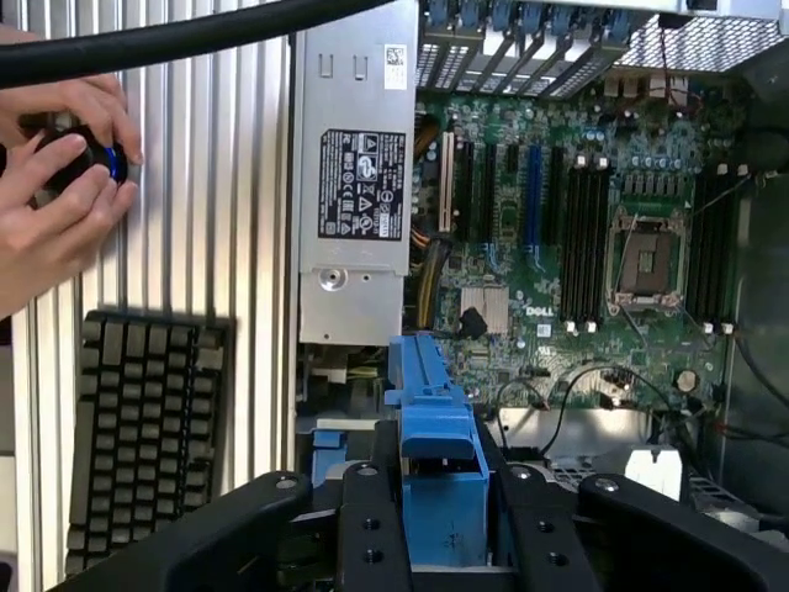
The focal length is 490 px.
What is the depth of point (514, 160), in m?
0.435
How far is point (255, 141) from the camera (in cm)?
44.9
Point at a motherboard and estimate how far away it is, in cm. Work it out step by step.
Location: (587, 221)
Edge pixels: (575, 406), (581, 96)
Size in pixels = √((581 − 575)² + (406 − 96)²) = 310 px
Physical size ≈ 29.2 cm
Depth = focal length × physical size ÷ size in pixels = 490 × 29.2 ÷ 310 = 46.2 cm
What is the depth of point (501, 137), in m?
0.443
